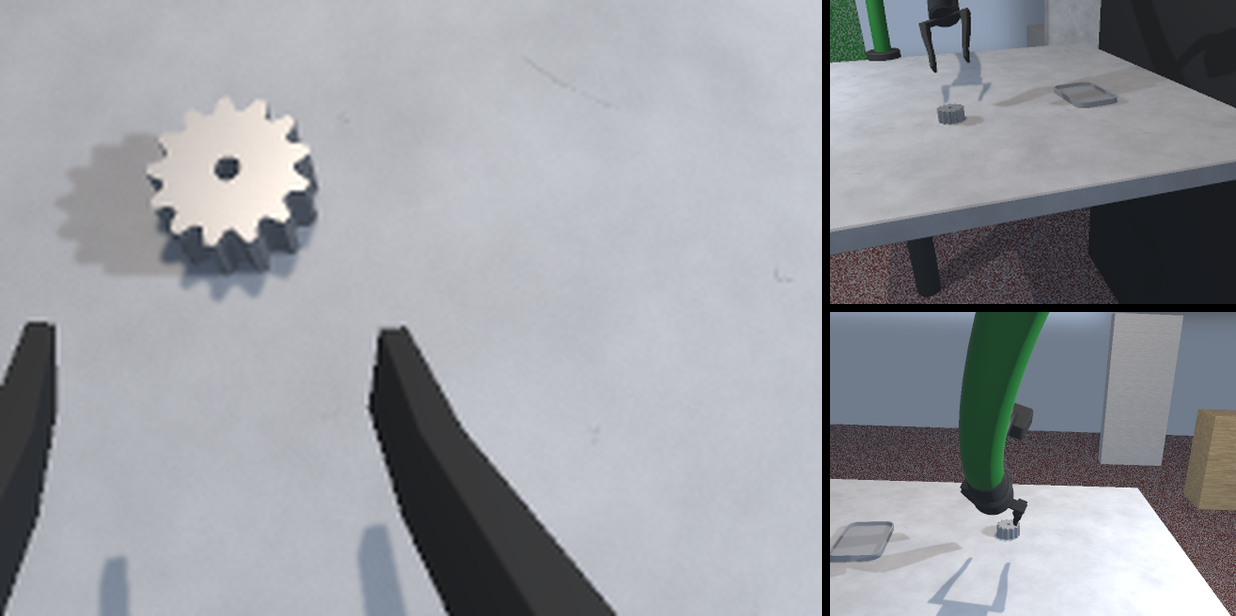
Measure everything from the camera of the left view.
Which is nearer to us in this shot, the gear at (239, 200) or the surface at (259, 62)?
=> the gear at (239, 200)
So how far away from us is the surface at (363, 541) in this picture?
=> approx. 22.3 cm
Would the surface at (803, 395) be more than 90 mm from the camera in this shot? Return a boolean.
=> true
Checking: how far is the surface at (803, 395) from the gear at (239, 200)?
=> approx. 15.1 cm
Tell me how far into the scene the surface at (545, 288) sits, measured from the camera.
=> approx. 24.3 cm
